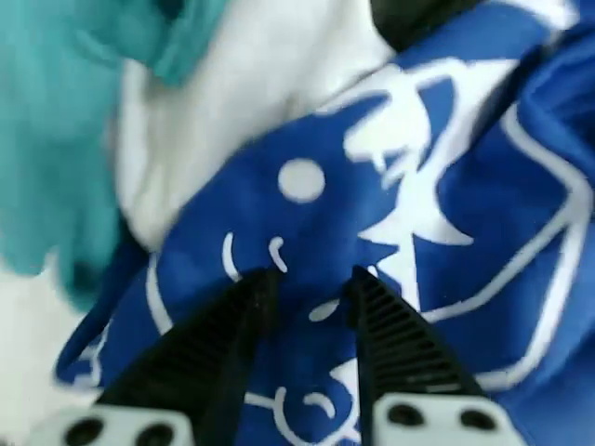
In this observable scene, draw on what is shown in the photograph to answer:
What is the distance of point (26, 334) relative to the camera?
210 mm

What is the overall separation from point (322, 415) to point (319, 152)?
0.082m

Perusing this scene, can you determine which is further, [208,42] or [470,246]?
[470,246]

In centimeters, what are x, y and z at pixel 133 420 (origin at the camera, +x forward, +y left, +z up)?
(7.3, 2.8, -3.4)

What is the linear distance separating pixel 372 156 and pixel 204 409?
76 millimetres

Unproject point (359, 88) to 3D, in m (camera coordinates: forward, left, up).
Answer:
(0.109, -0.016, 0.035)

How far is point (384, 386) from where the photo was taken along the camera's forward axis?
84mm

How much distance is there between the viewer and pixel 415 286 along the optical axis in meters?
0.135

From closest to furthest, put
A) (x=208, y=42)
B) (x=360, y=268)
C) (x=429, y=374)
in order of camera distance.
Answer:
(x=429, y=374)
(x=208, y=42)
(x=360, y=268)

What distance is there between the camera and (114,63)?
0.121m

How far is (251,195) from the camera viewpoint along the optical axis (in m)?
0.126

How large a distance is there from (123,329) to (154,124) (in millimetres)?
67

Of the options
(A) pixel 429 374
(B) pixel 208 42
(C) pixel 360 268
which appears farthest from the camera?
(C) pixel 360 268

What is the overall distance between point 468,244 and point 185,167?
0.295ft

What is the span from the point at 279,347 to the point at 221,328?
36mm

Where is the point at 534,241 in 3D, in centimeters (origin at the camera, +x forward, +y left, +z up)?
(12.2, -6.9, -0.5)

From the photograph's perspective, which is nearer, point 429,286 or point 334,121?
point 334,121

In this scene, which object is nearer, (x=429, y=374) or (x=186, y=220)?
(x=429, y=374)

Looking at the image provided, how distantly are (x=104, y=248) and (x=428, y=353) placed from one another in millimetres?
119

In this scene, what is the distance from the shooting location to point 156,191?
13.5 cm

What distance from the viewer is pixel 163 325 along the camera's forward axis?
13.2 cm

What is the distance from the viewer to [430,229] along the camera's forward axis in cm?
13.2

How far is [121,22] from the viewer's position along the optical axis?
0.371 feet
